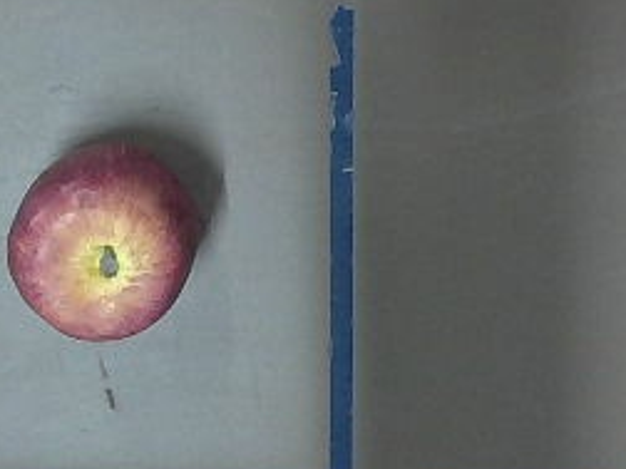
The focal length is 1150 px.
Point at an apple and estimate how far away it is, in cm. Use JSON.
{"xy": [105, 227], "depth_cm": 43.1}
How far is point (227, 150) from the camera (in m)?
0.491
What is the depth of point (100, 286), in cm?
43.7
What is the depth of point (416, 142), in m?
0.490
